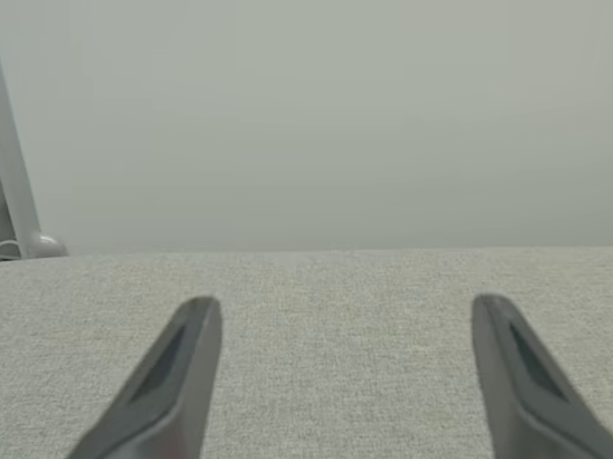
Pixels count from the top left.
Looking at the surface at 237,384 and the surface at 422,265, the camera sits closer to the surface at 237,384.
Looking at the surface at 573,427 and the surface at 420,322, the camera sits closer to the surface at 573,427.
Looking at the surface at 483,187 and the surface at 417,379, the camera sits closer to the surface at 417,379.
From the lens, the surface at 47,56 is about 60.9 centimeters away.
